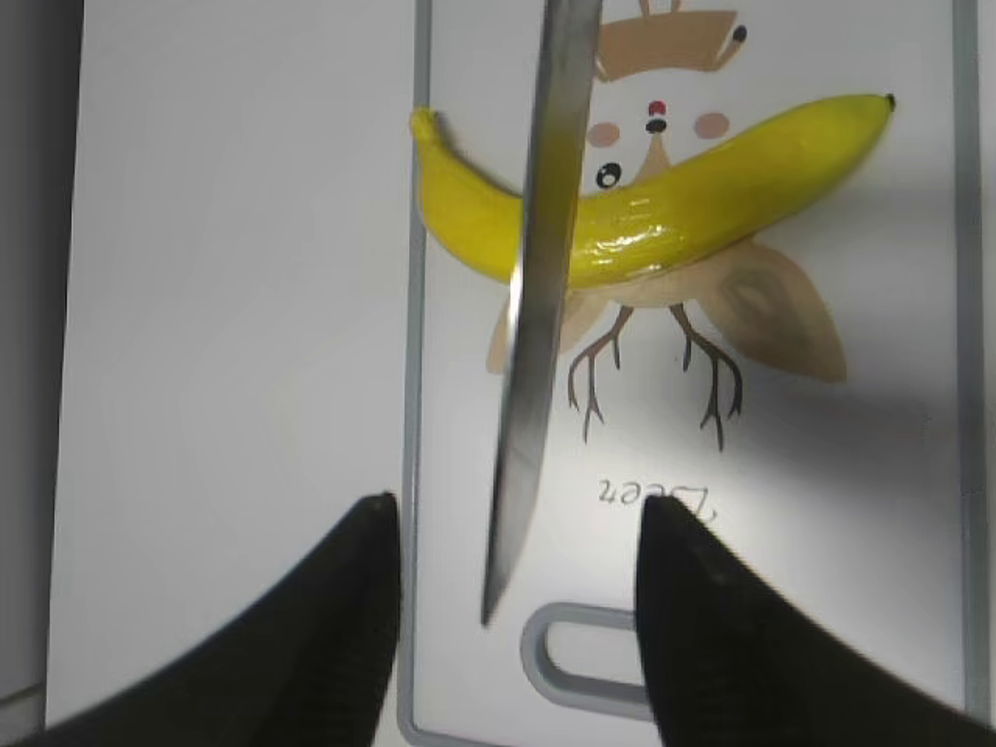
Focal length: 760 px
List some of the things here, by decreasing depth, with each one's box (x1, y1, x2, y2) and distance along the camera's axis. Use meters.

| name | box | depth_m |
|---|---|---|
| white cutting board | [403, 0, 963, 747] | 0.282 |
| yellow banana | [409, 95, 895, 288] | 0.266 |

